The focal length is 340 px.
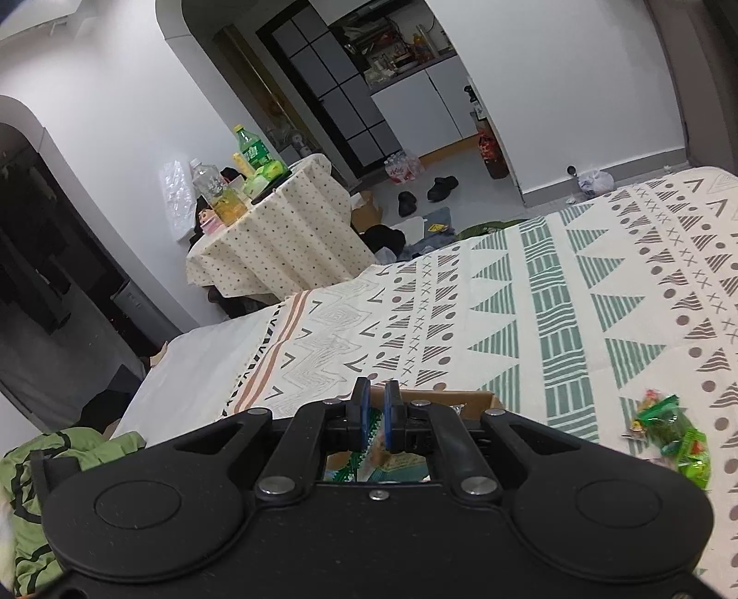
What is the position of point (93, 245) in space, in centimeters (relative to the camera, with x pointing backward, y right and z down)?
(-205.7, -232.8, -46.8)

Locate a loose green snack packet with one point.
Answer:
(674, 433)

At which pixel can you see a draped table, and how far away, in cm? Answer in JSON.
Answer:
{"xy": [277, 231], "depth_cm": 92.2}

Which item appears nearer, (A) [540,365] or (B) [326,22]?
(A) [540,365]

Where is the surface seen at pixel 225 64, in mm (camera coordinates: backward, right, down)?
(-2514, -1494, -2334)

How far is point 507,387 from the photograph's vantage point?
38.0cm

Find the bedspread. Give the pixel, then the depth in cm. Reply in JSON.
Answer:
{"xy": [600, 295], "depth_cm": 38.8}

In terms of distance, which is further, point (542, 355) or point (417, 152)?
point (417, 152)

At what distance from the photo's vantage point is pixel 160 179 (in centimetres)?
153.7

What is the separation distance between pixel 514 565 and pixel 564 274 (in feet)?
1.631

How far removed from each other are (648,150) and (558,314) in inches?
55.01

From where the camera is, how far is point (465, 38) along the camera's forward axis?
1030mm

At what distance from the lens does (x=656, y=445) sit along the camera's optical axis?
0.219 m

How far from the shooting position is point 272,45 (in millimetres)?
2544

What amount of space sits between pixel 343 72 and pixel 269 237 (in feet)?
8.658

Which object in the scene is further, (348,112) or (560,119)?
(348,112)

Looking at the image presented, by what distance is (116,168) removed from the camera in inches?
50.56

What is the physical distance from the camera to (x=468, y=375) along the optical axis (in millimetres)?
427

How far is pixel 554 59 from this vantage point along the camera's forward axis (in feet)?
3.232

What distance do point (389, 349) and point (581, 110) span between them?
133.9 cm
